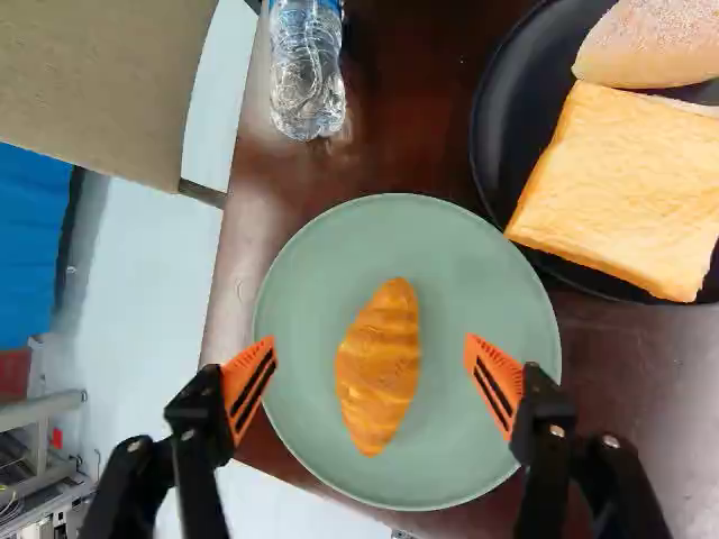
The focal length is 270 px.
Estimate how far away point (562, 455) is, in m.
0.097
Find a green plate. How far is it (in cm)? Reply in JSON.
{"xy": [472, 253], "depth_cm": 20.9}
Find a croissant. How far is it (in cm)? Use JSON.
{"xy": [381, 364], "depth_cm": 19.9}
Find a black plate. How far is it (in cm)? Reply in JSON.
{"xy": [497, 168], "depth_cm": 21.2}
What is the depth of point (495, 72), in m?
0.210
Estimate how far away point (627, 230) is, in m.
0.160
